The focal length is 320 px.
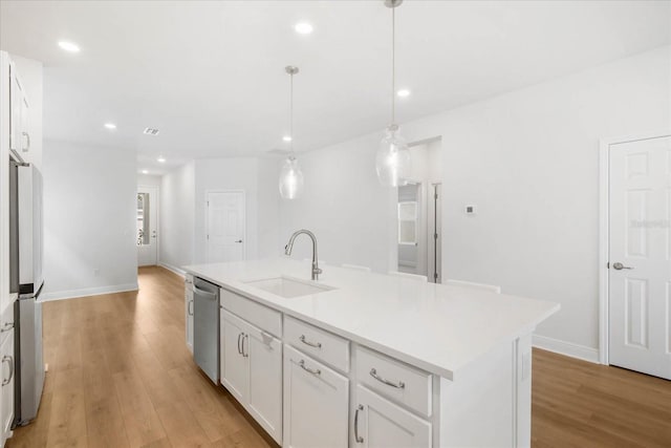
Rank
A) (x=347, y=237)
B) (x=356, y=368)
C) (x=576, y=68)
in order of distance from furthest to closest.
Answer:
(x=347, y=237) → (x=576, y=68) → (x=356, y=368)

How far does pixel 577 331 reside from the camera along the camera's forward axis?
310 centimetres

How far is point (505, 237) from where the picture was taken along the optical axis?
357cm

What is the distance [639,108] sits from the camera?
2.75 metres

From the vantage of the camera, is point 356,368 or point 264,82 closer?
point 356,368

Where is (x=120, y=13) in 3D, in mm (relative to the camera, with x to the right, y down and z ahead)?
(-1444, -1413, 2178)

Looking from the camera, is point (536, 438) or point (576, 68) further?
point (576, 68)

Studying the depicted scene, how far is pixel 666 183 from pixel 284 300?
10.4 feet

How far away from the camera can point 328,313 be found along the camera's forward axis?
1564mm

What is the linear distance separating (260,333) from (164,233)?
8601 mm

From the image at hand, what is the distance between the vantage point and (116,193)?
6062mm

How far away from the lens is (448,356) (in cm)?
107

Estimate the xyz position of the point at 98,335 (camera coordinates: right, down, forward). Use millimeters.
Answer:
(-2775, 1299, 3797)

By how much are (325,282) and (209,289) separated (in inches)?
37.5

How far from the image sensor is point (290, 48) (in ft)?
8.70

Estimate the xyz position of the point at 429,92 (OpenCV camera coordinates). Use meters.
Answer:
(1.02, -1.43, 3.54)

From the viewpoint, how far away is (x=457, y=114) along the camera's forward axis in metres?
3.99

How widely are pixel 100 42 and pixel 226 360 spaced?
2.62 meters

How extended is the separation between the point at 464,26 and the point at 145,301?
5.73 metres

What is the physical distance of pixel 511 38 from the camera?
248 centimetres

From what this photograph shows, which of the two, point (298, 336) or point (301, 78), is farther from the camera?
point (301, 78)

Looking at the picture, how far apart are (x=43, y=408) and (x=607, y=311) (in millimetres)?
4594

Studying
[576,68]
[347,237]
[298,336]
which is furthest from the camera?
[347,237]
